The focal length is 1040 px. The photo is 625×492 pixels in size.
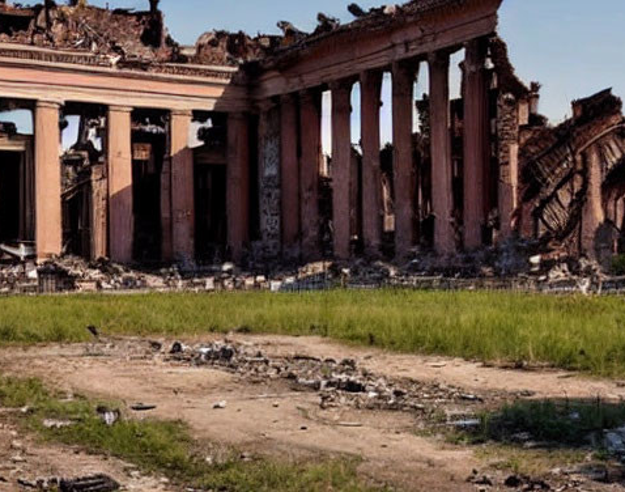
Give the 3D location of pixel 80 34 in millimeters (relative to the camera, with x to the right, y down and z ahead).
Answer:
(-8531, -7807, 38889)

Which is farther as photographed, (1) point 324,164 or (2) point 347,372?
(1) point 324,164

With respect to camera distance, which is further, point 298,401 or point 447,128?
point 447,128

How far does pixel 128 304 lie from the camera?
2202cm

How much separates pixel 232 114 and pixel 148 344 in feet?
77.2

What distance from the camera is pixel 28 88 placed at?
1407 inches

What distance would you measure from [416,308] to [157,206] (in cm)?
2542

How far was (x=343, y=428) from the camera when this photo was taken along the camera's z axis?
965cm

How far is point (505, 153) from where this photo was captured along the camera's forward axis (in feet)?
95.6

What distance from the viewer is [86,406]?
36.0 ft

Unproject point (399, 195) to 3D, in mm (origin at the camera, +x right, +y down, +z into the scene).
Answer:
(2626, -1519, 31152)

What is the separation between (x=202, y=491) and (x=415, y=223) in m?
26.4

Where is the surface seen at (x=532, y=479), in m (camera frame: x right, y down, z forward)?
(1.57, 1.67, 7.35)

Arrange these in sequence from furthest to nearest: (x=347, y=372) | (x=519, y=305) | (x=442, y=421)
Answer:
(x=519, y=305)
(x=347, y=372)
(x=442, y=421)

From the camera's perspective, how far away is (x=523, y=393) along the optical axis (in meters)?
11.0

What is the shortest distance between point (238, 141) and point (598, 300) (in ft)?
72.3

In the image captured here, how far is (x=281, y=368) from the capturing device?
44.4ft

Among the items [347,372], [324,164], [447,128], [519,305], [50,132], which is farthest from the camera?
[324,164]

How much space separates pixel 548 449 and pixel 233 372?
5878 millimetres

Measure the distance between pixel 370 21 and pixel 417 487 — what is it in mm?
26063

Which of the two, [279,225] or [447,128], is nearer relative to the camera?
[447,128]

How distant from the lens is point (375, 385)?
11.8m

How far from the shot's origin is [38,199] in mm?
36001
